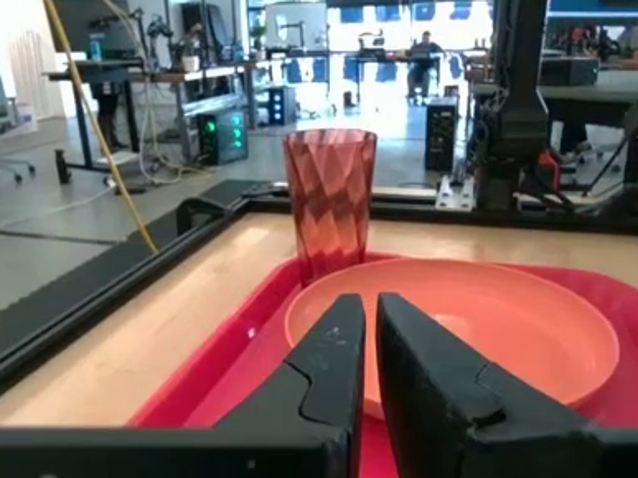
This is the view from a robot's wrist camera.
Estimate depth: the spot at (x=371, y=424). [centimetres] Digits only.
35.3
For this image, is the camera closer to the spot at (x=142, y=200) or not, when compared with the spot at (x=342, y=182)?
No.
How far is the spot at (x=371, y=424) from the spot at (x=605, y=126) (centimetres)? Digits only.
89.0
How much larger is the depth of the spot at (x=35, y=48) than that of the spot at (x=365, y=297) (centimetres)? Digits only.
472.8
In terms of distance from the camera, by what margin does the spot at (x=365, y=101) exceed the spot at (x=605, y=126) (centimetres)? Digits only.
373.0
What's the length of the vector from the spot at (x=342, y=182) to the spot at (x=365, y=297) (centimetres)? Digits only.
11.0
